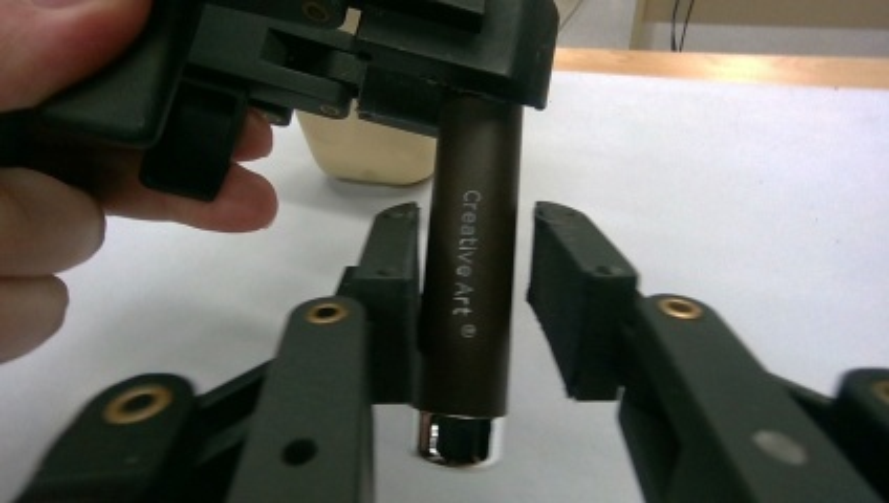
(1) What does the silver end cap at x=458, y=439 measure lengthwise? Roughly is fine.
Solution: 17mm
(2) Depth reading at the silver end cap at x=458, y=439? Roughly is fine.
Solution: 91mm
